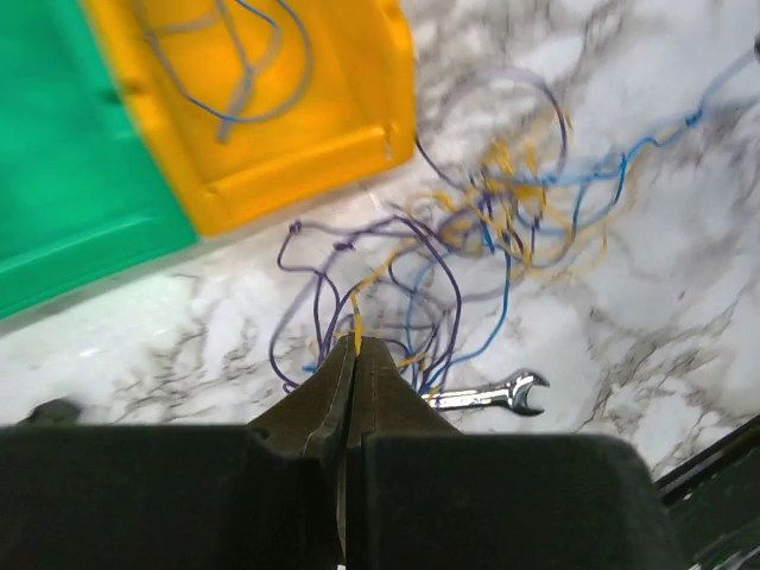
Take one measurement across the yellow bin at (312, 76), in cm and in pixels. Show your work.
Actual span ≈ 12.6 cm
Edge pixels: (133, 117), (413, 117)
Span in the image = 413 - 133 = 280 px
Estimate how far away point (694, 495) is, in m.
0.323
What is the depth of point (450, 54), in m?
0.291
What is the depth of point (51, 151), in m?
0.241
